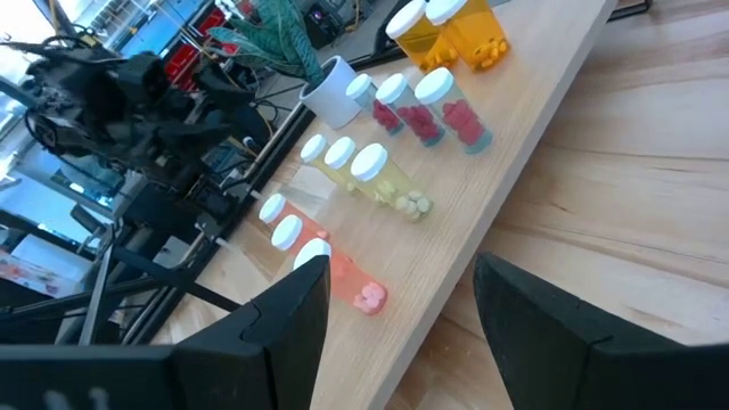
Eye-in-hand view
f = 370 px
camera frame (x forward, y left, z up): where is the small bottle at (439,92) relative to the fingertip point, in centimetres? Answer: (13.3, -3.6, 9.4)
